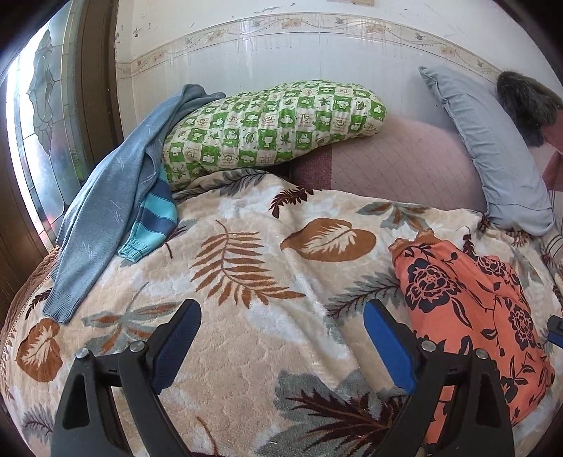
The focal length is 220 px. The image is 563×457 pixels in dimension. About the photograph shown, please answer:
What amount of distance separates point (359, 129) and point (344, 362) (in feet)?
1.384

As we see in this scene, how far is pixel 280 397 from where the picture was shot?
6.06 inches

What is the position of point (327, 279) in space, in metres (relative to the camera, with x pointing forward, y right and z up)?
(0.270, 0.060, -0.049)

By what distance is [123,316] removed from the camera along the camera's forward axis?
0.208 metres

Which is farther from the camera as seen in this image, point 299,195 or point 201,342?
point 299,195

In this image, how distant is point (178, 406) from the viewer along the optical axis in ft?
0.445

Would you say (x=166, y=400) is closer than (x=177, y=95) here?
Yes

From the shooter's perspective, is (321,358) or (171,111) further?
(171,111)

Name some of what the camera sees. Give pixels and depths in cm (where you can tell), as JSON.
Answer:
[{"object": "blue sweater", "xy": [105, 210], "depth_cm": 32.0}, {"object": "green checked pillow", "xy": [274, 127], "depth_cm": 37.9}, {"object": "orange floral garment", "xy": [468, 316]}, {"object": "striped teal sleeve", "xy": [154, 225], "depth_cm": 35.7}]

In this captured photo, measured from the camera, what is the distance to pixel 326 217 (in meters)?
0.390

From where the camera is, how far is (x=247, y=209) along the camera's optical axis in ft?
1.294

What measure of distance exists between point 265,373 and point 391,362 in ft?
0.452

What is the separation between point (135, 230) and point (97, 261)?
0.097 meters

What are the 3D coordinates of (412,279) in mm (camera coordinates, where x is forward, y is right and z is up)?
(212, 152, -44)

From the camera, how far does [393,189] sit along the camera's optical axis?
454 mm

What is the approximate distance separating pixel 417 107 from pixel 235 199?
0.719m

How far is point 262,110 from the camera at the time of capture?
391 mm

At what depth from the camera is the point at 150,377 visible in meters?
0.054
